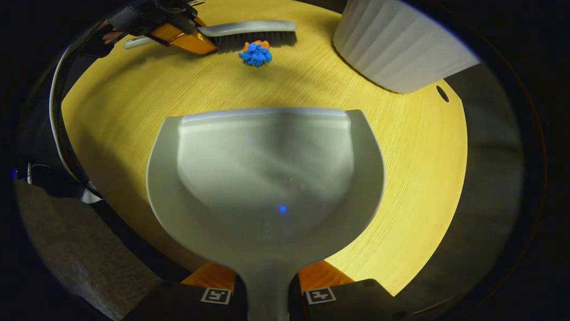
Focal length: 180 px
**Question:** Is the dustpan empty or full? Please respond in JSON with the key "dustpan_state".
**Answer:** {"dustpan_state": "empty"}

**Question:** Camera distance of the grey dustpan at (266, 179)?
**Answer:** 0.162 m.

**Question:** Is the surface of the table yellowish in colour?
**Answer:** Yes, the surface of the table is yellowish.

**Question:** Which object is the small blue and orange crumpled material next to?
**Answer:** The bristles of the brush

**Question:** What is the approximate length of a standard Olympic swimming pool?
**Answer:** 50 metres

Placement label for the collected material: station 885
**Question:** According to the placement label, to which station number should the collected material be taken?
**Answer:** The collected material should be taken to station 885.

